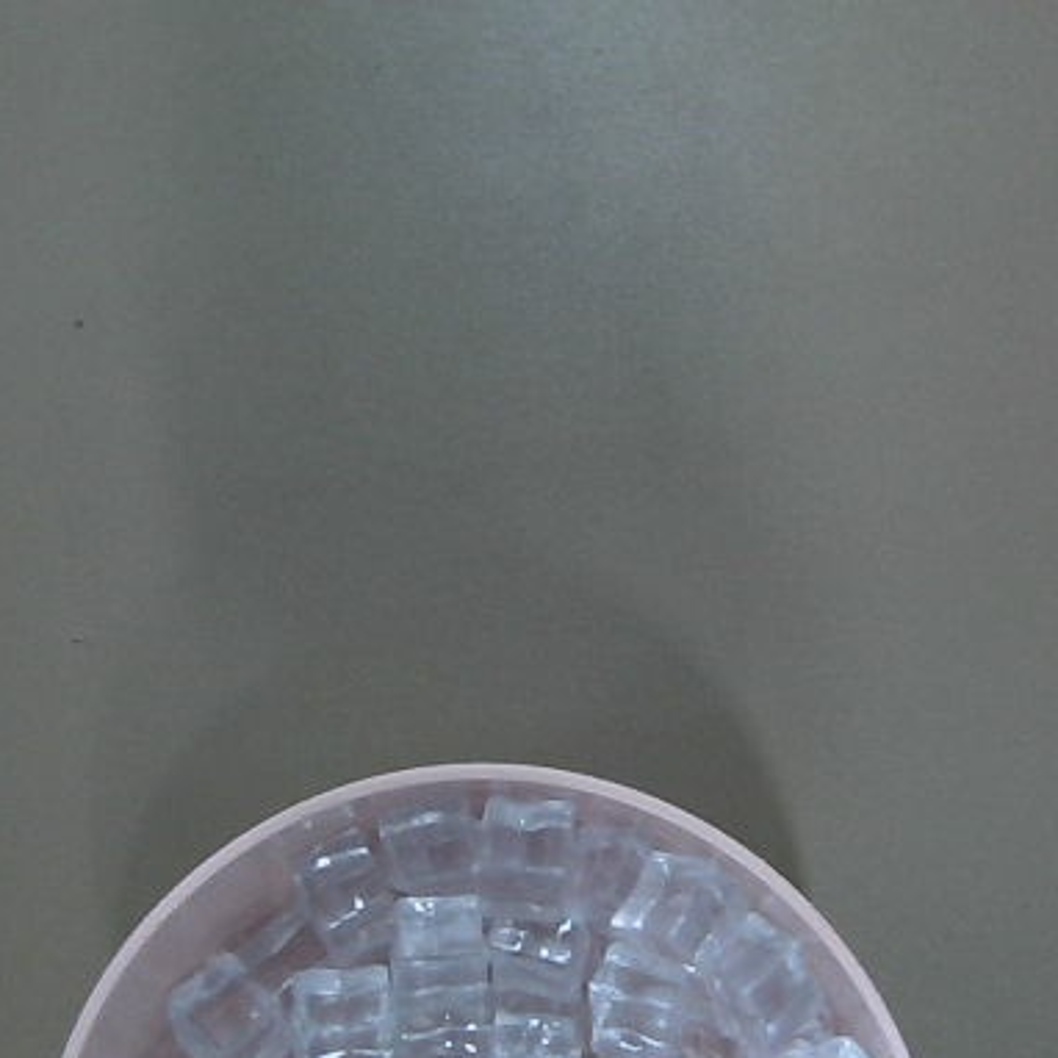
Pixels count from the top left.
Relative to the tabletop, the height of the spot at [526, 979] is sixty millimetres.
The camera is three hundred eighty millimetres above the tabletop.
